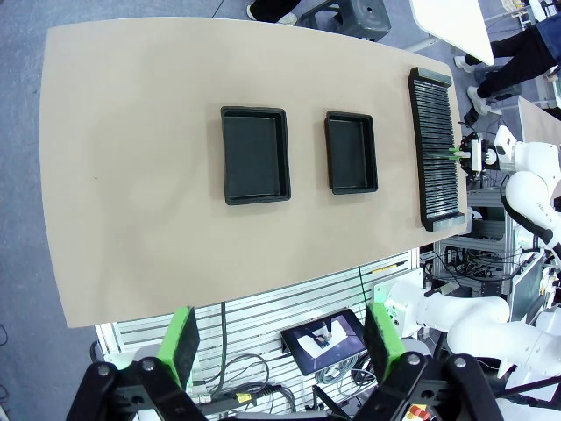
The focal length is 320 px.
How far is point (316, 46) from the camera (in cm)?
68.7
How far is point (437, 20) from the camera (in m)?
0.91
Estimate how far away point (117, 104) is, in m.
0.51
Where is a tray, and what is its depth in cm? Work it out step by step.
Pixel: (256, 148)
Opposite edges: (224, 155), (287, 153)
Apparent span = √((287 − 224)² + (155 − 153)²) = 63 px
True span ≈ 12.8 cm
Distance from the camera = focal length × true span / apparent span = 320 × 12.8 / 63 = 65.0 cm
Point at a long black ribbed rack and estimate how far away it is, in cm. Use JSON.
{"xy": [441, 214], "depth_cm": 88.3}
